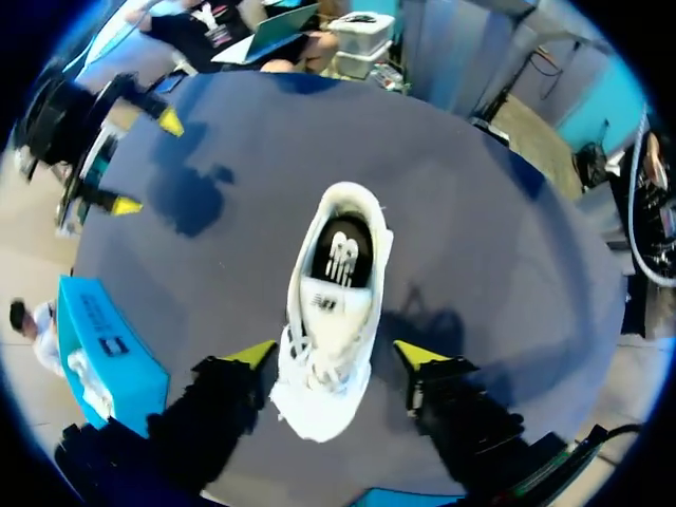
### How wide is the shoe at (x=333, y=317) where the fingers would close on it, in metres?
0.077 m.

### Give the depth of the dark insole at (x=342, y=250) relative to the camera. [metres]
0.237 m.

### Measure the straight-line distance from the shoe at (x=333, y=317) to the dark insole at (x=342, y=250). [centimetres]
8.6 cm.

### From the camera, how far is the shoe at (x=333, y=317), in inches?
6.7 in.

